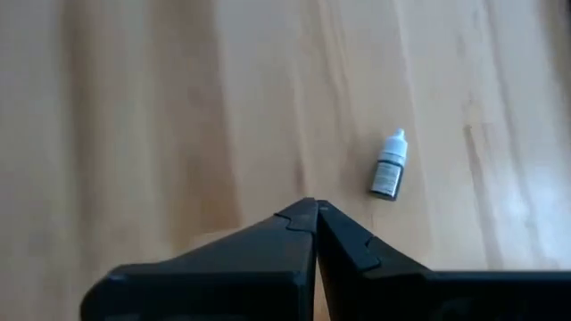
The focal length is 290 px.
How far does the spot at (335, 74) lie from the point of view of this shot? Use cm. Roughly is fine. Number only. -> 20
How far does the spot at (20, 271) lie from the point of view of this shot? Use cm. Roughly is fine. Number only. -> 14
How far does the spot at (231, 118) lie from the point of view of this shot? Use cm. Roughly is fine. Number only. -> 18
